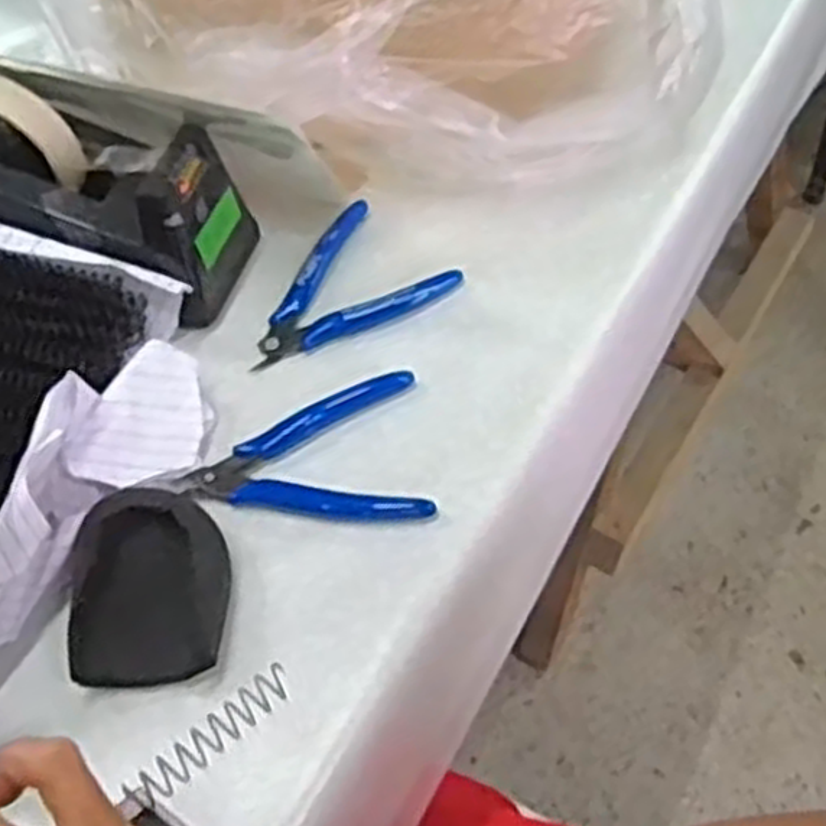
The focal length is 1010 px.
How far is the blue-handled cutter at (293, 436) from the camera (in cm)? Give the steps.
Opposite edges: (174, 485), (412, 374)
Real size parallel to the image plane ≈ 13.1 cm
Apparent size = sqrt((412 - 174)^2 + (485 - 374)^2) = 263 px
Distance = focal length * real size / apparent size = 1010 * 13.1 / 263 = 50.3 cm
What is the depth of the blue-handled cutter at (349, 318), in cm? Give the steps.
Opposite edges: (368, 211), (254, 367)
Real size parallel to the image plane ≈ 11.0 cm
Apparent size = sqrt((368 - 254)^2 + (367 - 211)^2) = 193 px
Distance = focal length * real size / apparent size = 1010 * 11.0 / 193 = 57.6 cm
